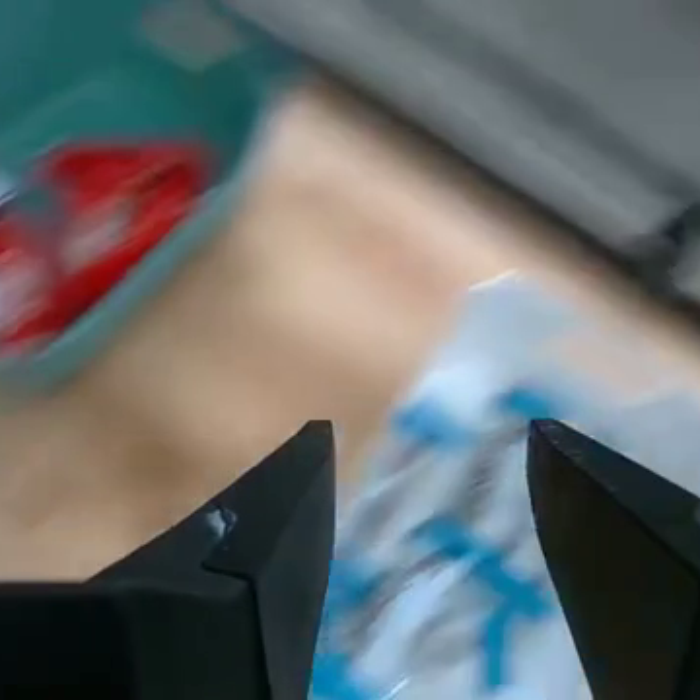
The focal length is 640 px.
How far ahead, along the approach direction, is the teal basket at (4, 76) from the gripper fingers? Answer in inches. Estimated 9.7 inches.
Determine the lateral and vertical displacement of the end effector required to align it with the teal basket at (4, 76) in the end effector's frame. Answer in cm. You'd move 20.4 centimetres left and 7.1 centimetres up.
